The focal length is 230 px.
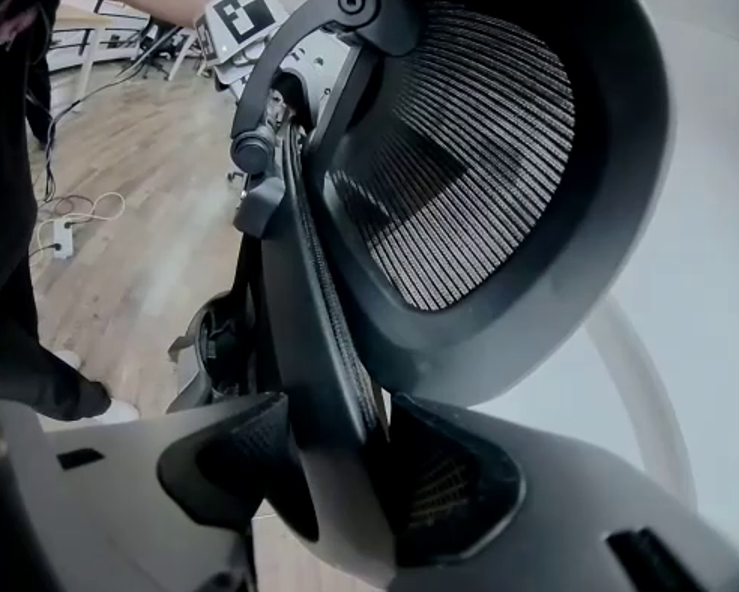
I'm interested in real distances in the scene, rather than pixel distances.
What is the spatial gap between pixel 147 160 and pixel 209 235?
807mm

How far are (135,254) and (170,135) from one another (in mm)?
1393

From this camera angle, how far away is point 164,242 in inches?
36.41

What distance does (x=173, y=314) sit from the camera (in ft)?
2.704

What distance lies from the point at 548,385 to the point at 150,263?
2037 mm

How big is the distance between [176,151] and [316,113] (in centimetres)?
201.6

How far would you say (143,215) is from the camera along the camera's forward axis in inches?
34.16

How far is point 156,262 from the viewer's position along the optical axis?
2.793 feet

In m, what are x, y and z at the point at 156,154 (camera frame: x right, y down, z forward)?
(-1.559, -1.058, 1.084)

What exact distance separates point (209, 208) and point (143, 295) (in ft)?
2.770

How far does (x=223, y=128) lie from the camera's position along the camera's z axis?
1.939 metres

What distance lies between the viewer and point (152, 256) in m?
0.840

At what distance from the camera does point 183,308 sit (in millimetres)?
878

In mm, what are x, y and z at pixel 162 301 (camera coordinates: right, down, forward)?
(-947, 34, 806)

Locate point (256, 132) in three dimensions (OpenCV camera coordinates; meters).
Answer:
(-0.089, -0.132, 0.145)

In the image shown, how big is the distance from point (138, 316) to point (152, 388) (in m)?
0.318

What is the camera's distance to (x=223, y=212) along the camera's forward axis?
4.540ft

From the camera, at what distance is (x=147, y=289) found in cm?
76.5
